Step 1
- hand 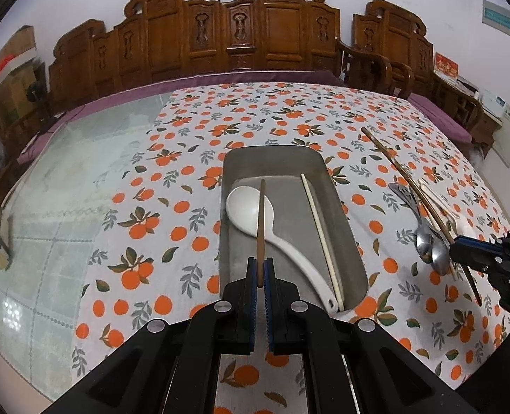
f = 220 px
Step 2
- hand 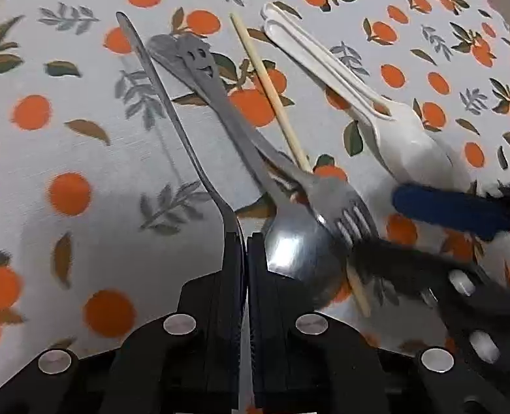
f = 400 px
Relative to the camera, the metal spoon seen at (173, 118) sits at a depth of 19.8 centimetres.
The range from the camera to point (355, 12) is 27.2 centimetres.
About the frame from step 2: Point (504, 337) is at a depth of 10.2 centimetres.
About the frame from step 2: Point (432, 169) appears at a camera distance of 21.3 centimetres.
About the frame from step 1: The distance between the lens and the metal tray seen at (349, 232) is 19.6 centimetres.
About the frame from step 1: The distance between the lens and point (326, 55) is 100.5 centimetres.
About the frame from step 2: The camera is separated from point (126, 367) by 7.0 centimetres.
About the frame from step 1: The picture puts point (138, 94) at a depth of 94.0 centimetres.
